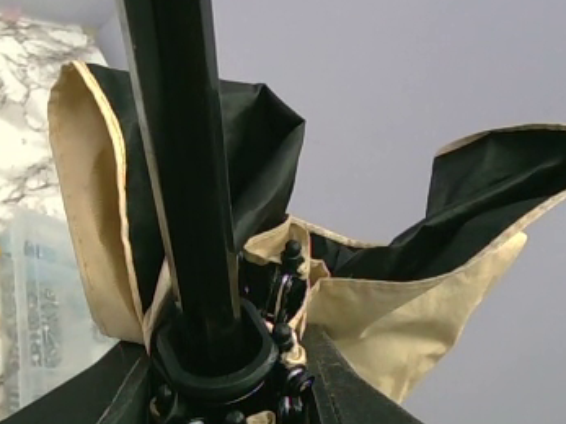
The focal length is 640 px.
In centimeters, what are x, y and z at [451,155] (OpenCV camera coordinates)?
(4.2, -1.4, 16.2)

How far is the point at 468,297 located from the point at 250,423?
6.5cm

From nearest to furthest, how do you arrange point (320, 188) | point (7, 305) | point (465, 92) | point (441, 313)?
1. point (441, 313)
2. point (7, 305)
3. point (465, 92)
4. point (320, 188)

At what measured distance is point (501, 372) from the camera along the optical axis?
2.411 ft

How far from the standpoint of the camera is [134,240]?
113mm

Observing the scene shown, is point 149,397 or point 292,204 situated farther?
point 292,204

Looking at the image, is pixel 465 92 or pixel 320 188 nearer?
pixel 465 92

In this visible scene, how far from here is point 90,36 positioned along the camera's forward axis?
896 millimetres

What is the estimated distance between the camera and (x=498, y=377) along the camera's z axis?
737 millimetres

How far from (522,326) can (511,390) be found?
0.256ft

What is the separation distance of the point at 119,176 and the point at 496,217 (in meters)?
0.082

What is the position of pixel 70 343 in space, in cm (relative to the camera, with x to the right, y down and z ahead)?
(-19.7, 12.2, 57.8)

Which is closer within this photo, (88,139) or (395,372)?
(88,139)

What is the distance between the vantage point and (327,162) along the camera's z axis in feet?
2.671

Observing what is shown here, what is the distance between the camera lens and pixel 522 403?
731mm

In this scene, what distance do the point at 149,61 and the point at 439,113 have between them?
0.712m

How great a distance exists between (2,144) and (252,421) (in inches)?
24.49

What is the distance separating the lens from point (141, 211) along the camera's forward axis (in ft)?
0.369

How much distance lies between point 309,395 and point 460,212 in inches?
2.59

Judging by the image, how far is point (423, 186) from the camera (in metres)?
0.766

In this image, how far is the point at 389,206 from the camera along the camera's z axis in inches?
30.95

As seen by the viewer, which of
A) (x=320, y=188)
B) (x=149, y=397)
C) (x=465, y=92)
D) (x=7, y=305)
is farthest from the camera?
(x=320, y=188)

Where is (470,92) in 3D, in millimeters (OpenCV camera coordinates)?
(209, -133, 731)
